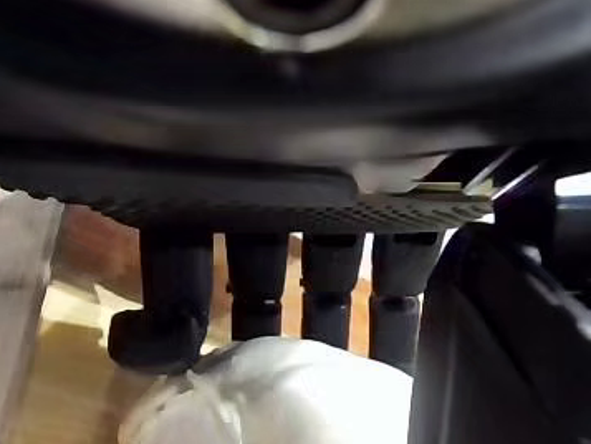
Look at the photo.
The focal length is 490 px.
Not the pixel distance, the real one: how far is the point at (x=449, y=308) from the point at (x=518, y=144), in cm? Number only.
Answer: 2.1
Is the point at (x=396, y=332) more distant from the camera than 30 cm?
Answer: no
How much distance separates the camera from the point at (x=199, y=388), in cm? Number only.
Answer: 10.1
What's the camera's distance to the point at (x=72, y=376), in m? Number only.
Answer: 0.132
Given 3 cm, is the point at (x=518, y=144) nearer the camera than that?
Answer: no
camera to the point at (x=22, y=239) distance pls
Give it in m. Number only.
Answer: 0.134
